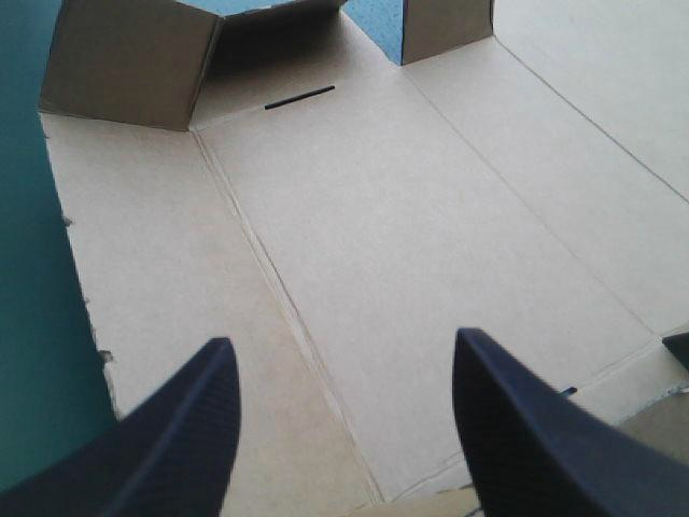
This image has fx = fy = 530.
Camera-to-pixel (148, 80) range? Round it.
Around 36 cm.
Compare pixel (73, 470) with pixel (197, 333): which one is closer to the camera?
Pixel (73, 470) is closer to the camera.
Does the camera see pixel (212, 373) from a shorter distance than pixel (600, 451)?
No
Estimate the true distance between pixel (73, 470) and pixel (18, 262). Round it.
30 cm
Please estimate how far pixel (212, 373) lies from pixel (148, 80). Round it.
roughly 31 cm
Say the depth of pixel (18, 262). Round it.
Around 32 cm.
